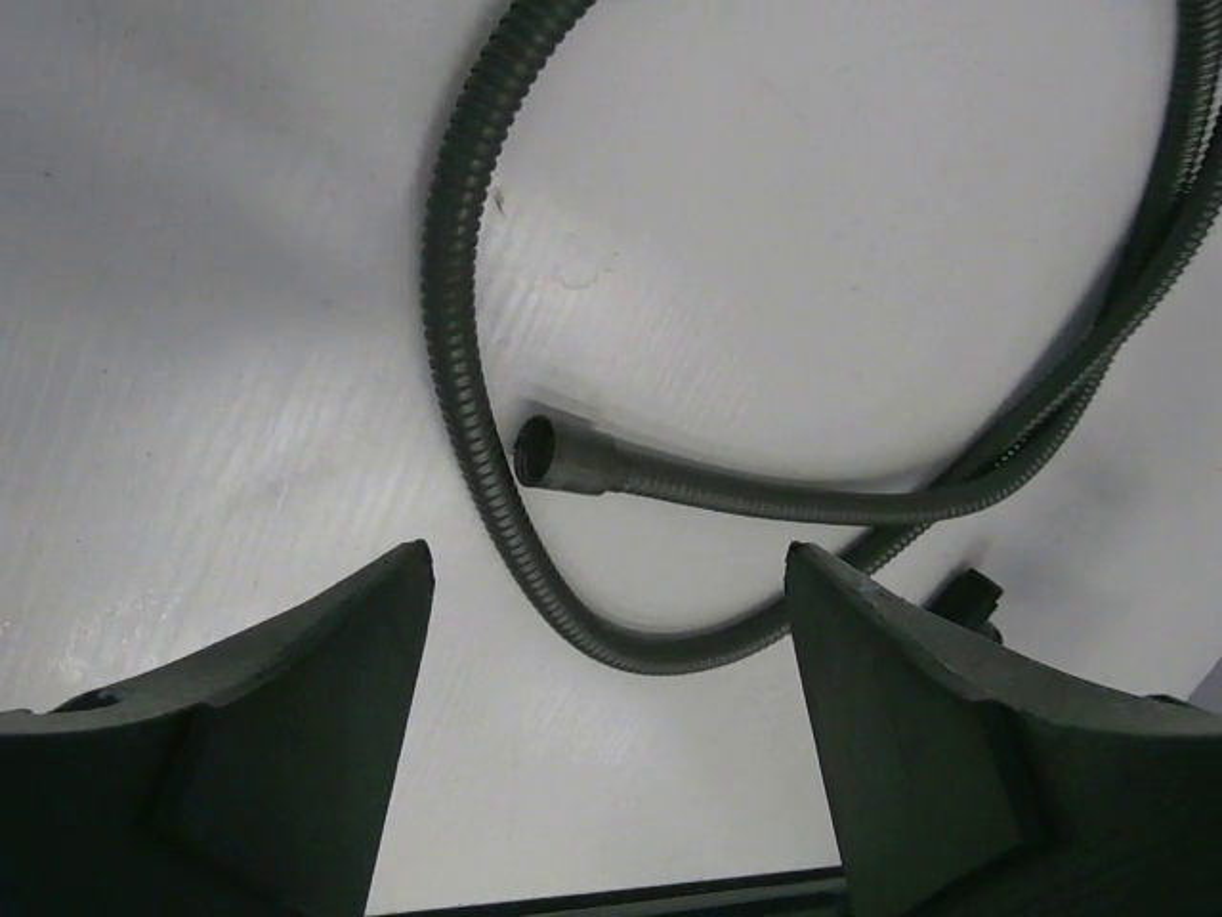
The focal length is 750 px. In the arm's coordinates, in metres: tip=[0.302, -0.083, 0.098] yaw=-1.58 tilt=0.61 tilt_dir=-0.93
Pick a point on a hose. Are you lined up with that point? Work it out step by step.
Hose: at (562, 457)
Going straight down, the gripper lands at: (479, 413)
Gap right in the picture ~ 0.019 m
Gap up in the picture ~ -0.014 m
Picture right, in the arm's axes = (cos(yaw), sin(yaw)) = (cos(-1.58), sin(-1.58)) = (-0.009, -1.000)
Picture up, in the arm's axes = (-sin(yaw), cos(yaw)) = (1.000, -0.009)
Move = gap right * picture right + gap up * picture up = 0.019 * (-0.009, -1.000) + (-0.014) * (1.000, -0.009) = (-0.014, -0.019) m
Target = tip + move = (0.302, -0.083) + (-0.014, -0.019) = (0.288, -0.102) m
Length of the move = sqrt((-0.014)**2 + (-0.019)**2) = 0.024 m
Lined up (within 0.02 m)? 0.024 >= 0.02, so no
